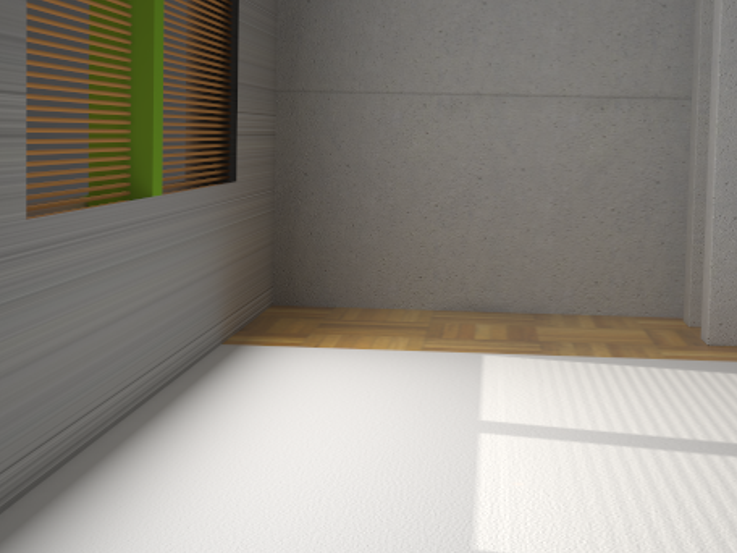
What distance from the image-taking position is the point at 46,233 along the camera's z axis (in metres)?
3.55

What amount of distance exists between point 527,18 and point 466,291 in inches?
55.0

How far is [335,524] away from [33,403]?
821 millimetres

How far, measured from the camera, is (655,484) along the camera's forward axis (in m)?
3.69

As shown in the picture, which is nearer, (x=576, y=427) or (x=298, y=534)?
(x=298, y=534)

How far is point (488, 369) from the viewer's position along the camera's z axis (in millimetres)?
5446

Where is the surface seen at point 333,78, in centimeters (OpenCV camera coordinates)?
(-17, -100, 717)

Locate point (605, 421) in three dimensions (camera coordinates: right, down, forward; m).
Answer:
(0.74, 0.45, 4.50)

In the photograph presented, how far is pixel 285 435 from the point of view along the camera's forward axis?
4190 millimetres

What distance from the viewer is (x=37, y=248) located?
3.49m

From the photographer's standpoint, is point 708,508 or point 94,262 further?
point 94,262

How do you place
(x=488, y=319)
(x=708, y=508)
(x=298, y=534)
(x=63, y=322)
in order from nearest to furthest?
1. (x=298, y=534)
2. (x=708, y=508)
3. (x=63, y=322)
4. (x=488, y=319)

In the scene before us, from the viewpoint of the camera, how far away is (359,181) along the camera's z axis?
721cm

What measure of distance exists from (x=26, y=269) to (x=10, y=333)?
7.1 inches

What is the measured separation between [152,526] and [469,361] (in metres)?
2.58

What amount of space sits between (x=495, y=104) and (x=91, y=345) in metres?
3.58

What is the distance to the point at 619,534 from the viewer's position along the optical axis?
127 inches

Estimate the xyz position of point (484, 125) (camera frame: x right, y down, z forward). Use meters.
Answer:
(0.58, -0.76, 7.13)

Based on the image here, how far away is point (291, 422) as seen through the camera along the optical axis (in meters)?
4.37

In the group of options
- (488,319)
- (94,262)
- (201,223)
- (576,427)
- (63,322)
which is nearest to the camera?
(63,322)

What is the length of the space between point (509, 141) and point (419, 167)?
0.47 meters

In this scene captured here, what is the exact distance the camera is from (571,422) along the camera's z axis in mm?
4463

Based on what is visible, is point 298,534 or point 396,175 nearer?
point 298,534
